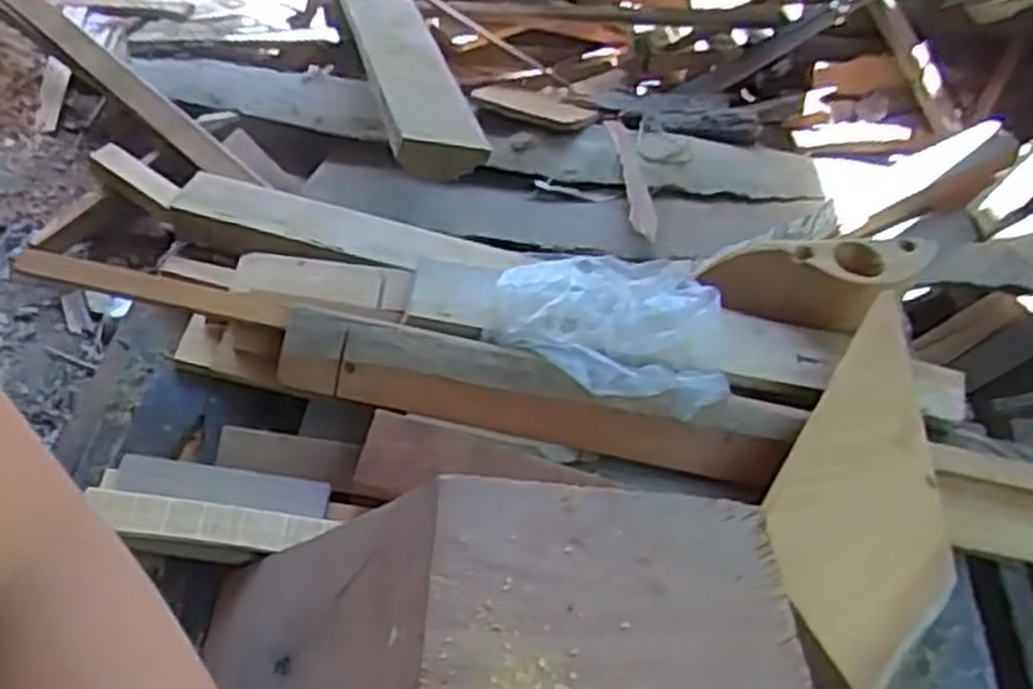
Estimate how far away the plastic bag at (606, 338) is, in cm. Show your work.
Opposite edges: (487, 323), (730, 388)
Real size ≈ 17.1 cm
Apparent size = √((730 - 487)² + (388 - 323)²) = 252 px
Focal length ≈ 910 px
Distance = focal length · real size / apparent size = 910 · 17.1 / 252 = 61.8 cm
